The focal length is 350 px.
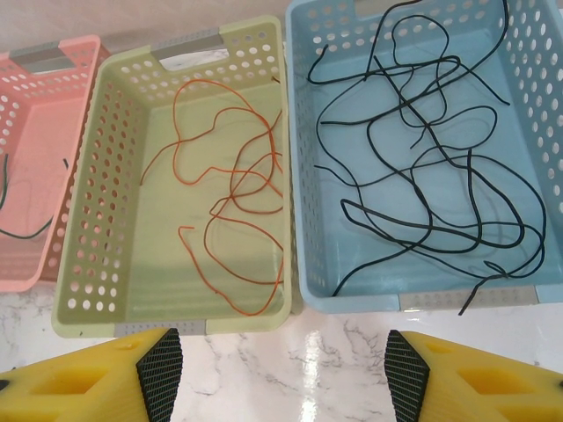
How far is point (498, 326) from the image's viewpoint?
27.5cm

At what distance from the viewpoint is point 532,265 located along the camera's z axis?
0.279 metres

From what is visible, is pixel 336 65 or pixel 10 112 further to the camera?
pixel 10 112

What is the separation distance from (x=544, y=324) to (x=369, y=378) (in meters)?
0.142

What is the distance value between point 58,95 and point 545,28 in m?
0.569

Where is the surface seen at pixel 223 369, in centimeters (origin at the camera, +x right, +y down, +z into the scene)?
(-5.4, 14.5, 32.1)

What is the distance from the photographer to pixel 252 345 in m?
0.322

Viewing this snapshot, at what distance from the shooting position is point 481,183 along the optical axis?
311 millimetres

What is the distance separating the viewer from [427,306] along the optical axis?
0.219 m

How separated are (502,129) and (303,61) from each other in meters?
0.204

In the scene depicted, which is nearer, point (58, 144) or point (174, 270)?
point (174, 270)

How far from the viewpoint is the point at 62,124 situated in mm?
484

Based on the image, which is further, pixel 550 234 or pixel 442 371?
pixel 550 234

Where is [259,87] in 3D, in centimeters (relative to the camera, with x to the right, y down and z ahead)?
(-2.7, -15.0, 41.1)

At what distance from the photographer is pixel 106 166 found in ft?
1.208

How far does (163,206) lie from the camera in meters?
0.394

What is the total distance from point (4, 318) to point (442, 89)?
55.3cm
